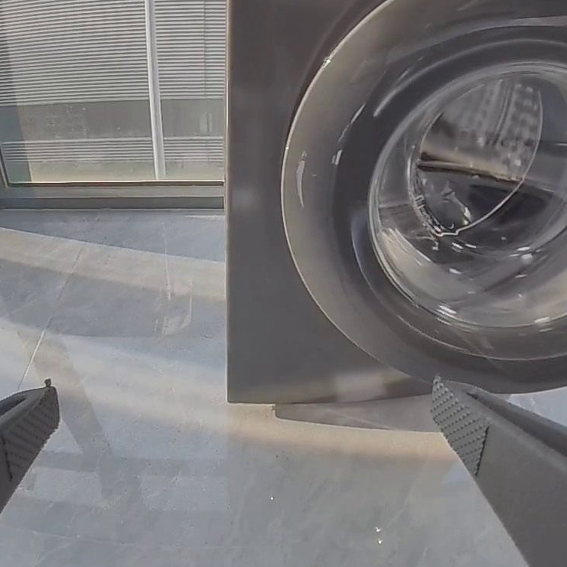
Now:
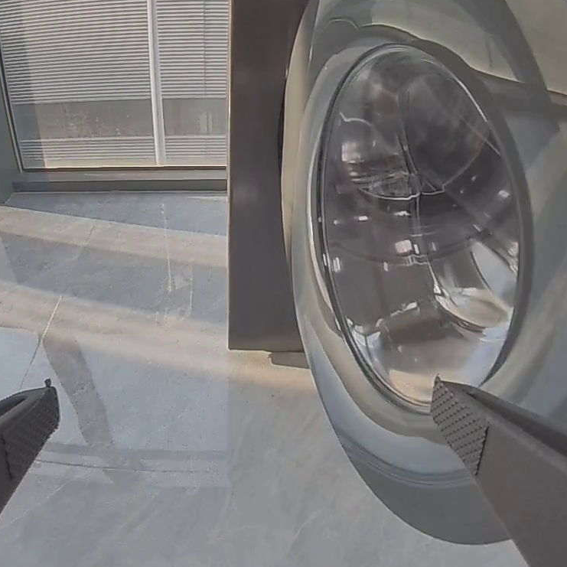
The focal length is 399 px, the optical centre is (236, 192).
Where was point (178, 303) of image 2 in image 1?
[173, 342]
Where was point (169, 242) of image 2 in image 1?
[164, 269]
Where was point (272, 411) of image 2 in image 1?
[276, 474]
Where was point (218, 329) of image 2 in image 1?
[216, 375]
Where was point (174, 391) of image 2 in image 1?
[166, 449]
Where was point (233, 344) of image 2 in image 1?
[233, 395]
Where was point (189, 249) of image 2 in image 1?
[186, 277]
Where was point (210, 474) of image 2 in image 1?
[206, 548]
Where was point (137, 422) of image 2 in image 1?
[125, 486]
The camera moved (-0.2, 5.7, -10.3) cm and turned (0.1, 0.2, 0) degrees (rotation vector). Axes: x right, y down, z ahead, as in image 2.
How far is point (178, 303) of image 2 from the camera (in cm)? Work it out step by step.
In image 1: (173, 342)
Lens distortion: too large to triangulate
Depth by eye ≈ 88.1 cm
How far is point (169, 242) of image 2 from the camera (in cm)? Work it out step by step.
In image 1: (164, 269)
Lens distortion: small
Corrected for the turn = (164, 269) rotated by (-0.1, -0.2, 0) degrees = (163, 270)
Parallax in y = 270 - 242 = 28 px
Pixels from centre = 270 - 192 = 78 px
Depth = (focal length × move down - pixels from centre × move ahead) / parallax = (399 × 5.7 - 78 × (-10.3)) / 28 = (2274.3 - (-803.4)) / 28 = 3077.7 / 28 = 109.9 cm
